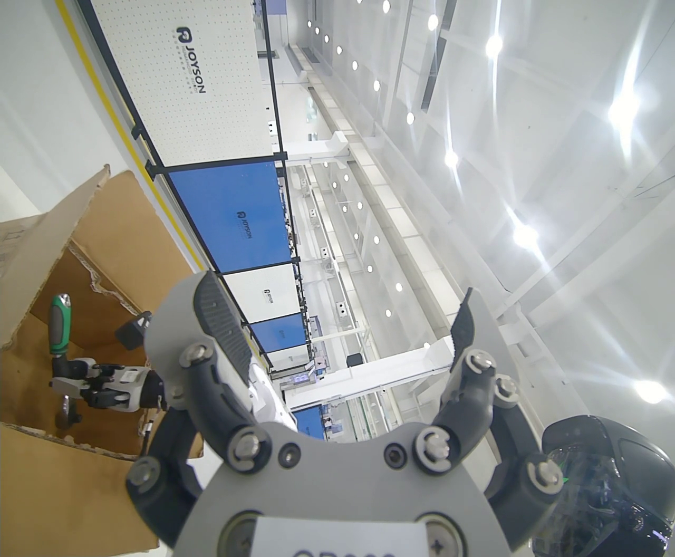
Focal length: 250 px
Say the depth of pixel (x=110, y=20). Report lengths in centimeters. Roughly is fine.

134

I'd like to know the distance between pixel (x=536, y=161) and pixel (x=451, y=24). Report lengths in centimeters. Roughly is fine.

338

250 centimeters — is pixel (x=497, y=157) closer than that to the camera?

no

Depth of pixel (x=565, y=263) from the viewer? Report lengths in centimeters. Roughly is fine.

417

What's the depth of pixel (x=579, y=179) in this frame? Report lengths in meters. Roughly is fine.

3.60

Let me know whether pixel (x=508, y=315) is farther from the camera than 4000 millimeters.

yes

